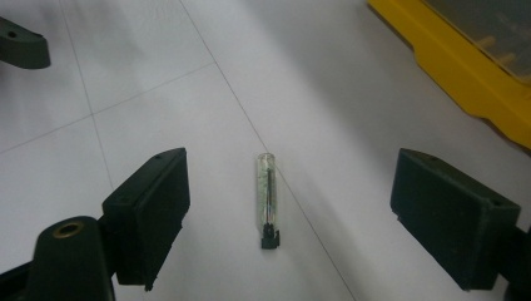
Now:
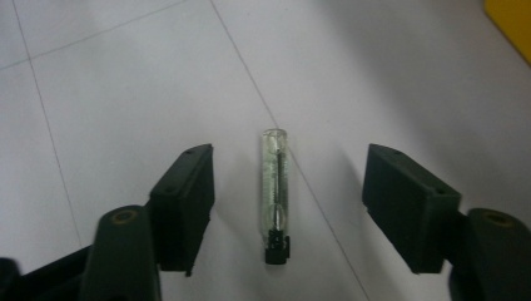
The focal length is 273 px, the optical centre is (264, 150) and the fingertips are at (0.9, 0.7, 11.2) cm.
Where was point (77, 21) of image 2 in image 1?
[125, 86]
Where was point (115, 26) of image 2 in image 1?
[152, 88]
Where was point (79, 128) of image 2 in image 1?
[126, 161]
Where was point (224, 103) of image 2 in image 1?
[229, 138]
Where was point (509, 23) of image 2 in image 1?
[433, 71]
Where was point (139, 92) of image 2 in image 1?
[168, 133]
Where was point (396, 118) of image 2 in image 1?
[358, 143]
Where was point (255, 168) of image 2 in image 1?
[253, 183]
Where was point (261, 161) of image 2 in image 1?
[256, 177]
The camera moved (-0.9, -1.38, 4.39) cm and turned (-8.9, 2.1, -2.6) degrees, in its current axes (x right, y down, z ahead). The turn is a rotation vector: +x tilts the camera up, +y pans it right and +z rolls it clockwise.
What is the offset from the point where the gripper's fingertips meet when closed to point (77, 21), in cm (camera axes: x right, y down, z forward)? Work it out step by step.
Same point in image 1: (125, 86)
Lens distortion: small
With the camera's turn undone = (125, 86) rotated by (8.9, -2.1, 2.6) degrees = (109, 30)
Disparity in x = 109 - 77 = 32 px
Pixels from centre = 109 - 264 = -155 px
Depth = (focal length × move right - pixels from centre × move ahead) / disparity = (273 × (-0.9) - (-155) × 4.39) / 32 = (-245.7 - (-680.45)) / 32 = 434.75 / 32 = 13.6 cm
Right of the camera ≈ -9.5 cm
Down from the camera ≈ -6.4 cm
Offset = (right, down, depth) - fingertips = (-9.5, -6.4, 13.6) - (0.9, 0.7, 11.2) = (-10.4, -7.1, 2.4) cm
Between the fingers? no
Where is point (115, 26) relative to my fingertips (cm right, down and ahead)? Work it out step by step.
Same point in image 1: (152, 88)
Lens distortion: small
With the camera's turn undone = (152, 88) rotated by (8.9, -2.1, 2.6) degrees = (138, 34)
Disparity in x = 138 - 115 = 23 px
Pixels from centre = 138 - 264 = -126 px
Depth = (focal length × move right - pixels from centre × move ahead) / disparity = (273 × (-0.9) - (-126) × 4.39) / 23 = (-245.7 - (-553.14)) / 23 = 307.44 / 23 = 13.4 cm
Right of the camera = (x - centre x) × depth / focal length = (115 - 264) × 13.4 / 273 = -7.3 cm
Down from the camera = (y - centre y) × depth / focal length = (26 - 150) × 13.4 / 273 = -6.1 cm
Offset = (right, down, depth) - fingertips = (-7.3, -6.1, 13.4) - (0.9, 0.7, 11.2) = (-8.2, -6.8, 2.2) cm
Between the fingers? no
